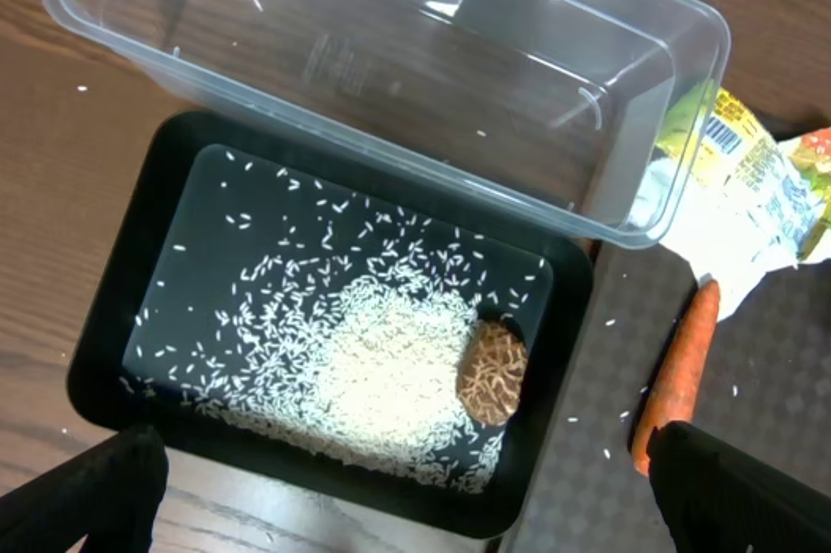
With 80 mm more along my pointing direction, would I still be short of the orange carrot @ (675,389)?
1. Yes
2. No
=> 1
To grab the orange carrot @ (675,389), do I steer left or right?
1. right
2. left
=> 1
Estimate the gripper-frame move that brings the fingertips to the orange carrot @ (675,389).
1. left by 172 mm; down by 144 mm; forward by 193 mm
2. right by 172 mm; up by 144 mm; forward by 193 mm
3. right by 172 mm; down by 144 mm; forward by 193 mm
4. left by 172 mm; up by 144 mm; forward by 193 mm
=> 3
